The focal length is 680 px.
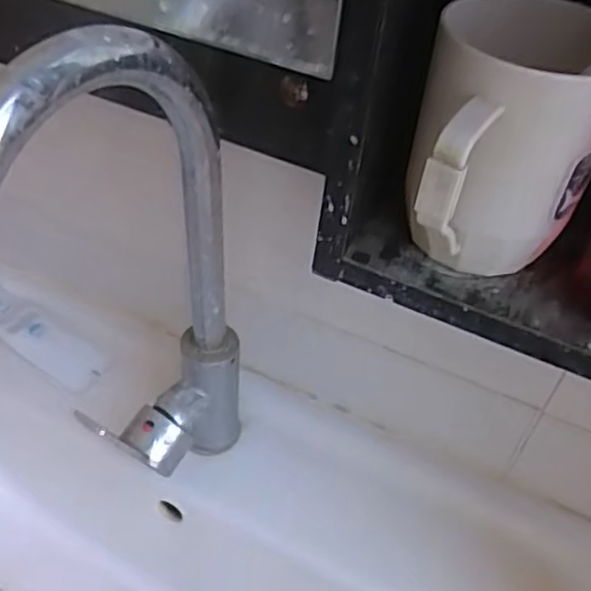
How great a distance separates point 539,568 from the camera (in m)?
0.48

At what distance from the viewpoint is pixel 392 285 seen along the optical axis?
33.5 centimetres

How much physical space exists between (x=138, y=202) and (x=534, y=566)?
1.300 feet

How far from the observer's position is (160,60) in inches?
12.25

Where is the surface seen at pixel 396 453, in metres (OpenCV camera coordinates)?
(0.083, 0.129, 0.546)

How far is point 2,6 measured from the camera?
1.606 feet

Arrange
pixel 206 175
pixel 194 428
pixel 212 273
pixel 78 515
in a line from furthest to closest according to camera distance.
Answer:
pixel 78 515, pixel 194 428, pixel 212 273, pixel 206 175

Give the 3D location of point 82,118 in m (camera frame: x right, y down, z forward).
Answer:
(-0.147, -0.121, 0.475)

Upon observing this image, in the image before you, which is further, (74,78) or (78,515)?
(78,515)

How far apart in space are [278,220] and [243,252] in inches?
1.91

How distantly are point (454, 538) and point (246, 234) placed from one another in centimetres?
28.1

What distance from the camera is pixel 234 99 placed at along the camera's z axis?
1.389 feet

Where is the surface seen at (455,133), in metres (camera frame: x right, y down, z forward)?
(0.060, -0.060, 0.263)

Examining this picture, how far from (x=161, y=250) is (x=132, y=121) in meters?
0.11

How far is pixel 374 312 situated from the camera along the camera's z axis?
486mm

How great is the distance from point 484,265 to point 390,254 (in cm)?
4.6

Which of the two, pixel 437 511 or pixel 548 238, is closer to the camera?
pixel 548 238

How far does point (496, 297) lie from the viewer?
328mm

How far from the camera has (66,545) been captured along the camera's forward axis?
58.4cm

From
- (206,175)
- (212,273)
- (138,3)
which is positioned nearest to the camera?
(138,3)

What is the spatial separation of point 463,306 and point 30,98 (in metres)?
0.20

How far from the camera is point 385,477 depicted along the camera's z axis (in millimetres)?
544

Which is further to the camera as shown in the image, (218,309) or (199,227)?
(218,309)
